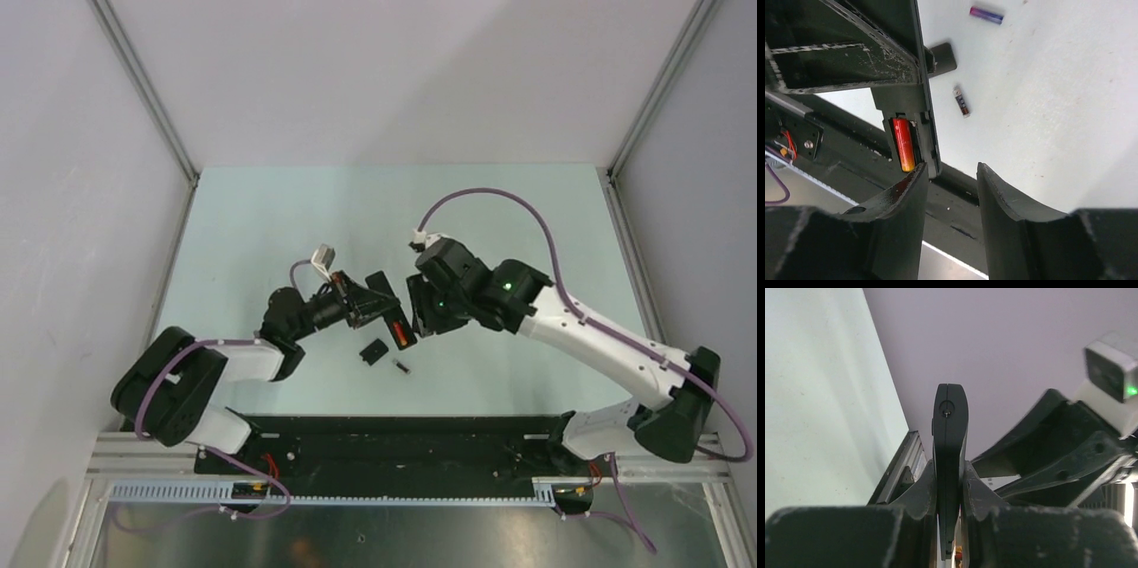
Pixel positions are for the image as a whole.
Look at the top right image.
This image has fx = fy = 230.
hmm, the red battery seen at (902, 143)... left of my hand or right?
Left
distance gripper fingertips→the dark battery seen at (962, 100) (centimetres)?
19.1 cm
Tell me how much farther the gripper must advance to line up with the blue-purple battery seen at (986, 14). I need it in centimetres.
21.8 cm
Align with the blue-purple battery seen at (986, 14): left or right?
Right
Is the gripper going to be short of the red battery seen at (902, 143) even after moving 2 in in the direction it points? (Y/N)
N
